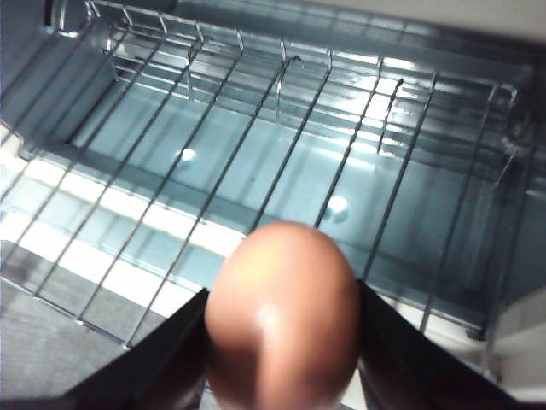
Question: What is the true 3D distance from the rack seen at (212, 153) to point (80, 152)?
Answer: about 8.4 centimetres

Question: What's the depth of the rack seen at (212, 153) in this frame?
Answer: about 25.5 centimetres

Question: What distance separates the egg seen at (281, 316) from the camera?
Answer: about 8.8 centimetres

Question: How much distance separates the camera from point (392, 295)?
Answer: about 19.7 centimetres

Question: How far away does point (381, 174) sit from the point where this was shot?
Answer: about 23.4 centimetres

Question: distance camera point (120, 381)
Answer: about 7.2 centimetres

Question: Quick one: point (195, 351) or point (80, 152), which is farther out from the camera?
Answer: point (80, 152)

Question: What depth would a depth sensor at the camera report for point (222, 139)?
Answer: about 25.9 centimetres

